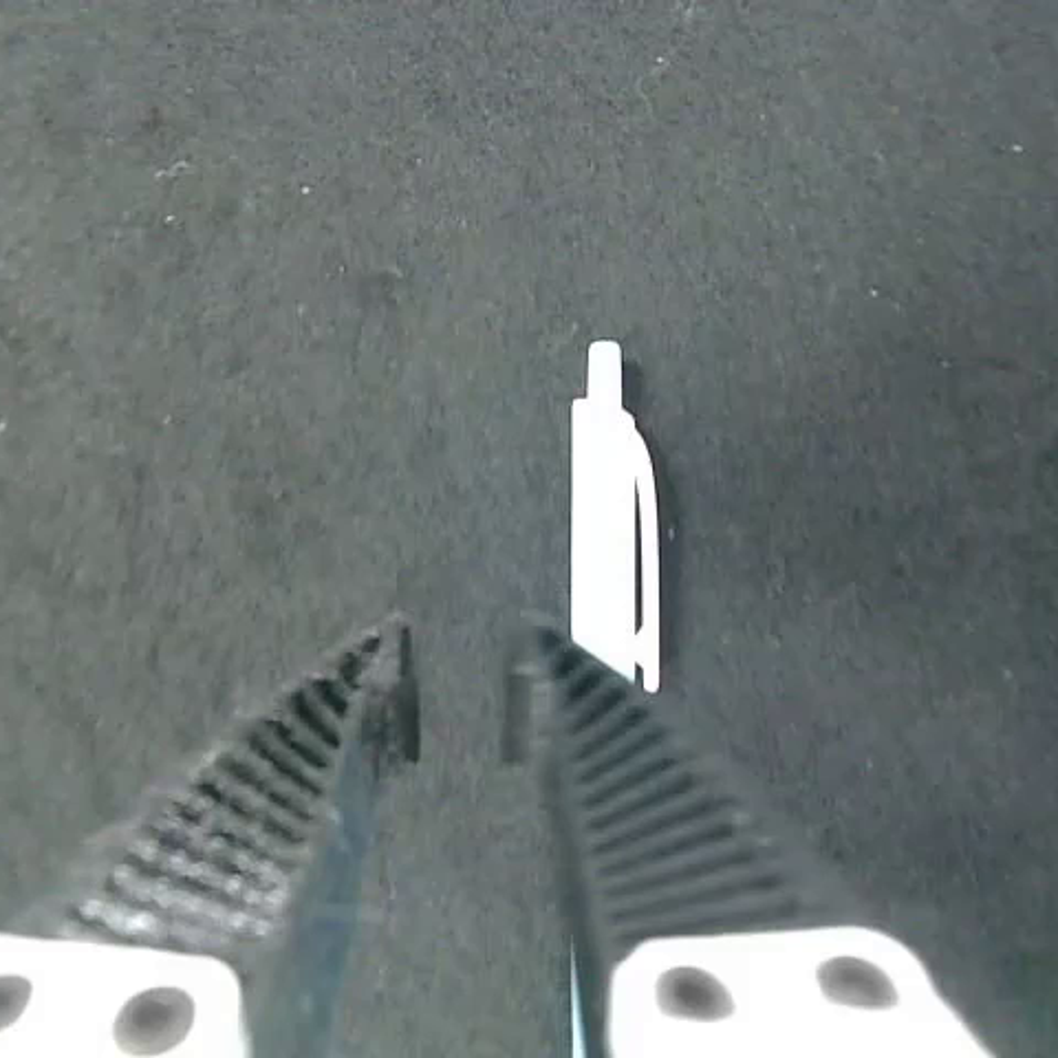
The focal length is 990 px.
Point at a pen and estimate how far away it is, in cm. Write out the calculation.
Pixel: (611, 519)
Edges: (571, 515), (655, 515)
Span in pixels = 655 - 571 = 84 px
Real span ≈ 1.5 cm
Distance = focal length × real span / span in pixels = 990 × 1.5 / 84 = 17.7 cm
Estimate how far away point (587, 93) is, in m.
0.18
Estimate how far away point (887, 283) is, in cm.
17.7
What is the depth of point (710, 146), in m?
0.18
